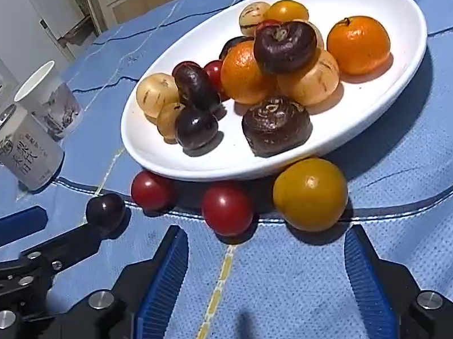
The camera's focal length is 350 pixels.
[request] To pick up the red tomato at (x=225, y=204), how wide is it across? In inches, please. Roughly is fine.
[reply] 1 inch.
[request] Please compute the straight-line distance between the red tomato at (x=225, y=204) and the white plate at (x=329, y=0).
(1) 5 inches
(2) 18 inches
(3) 9 inches
[reply] (3)
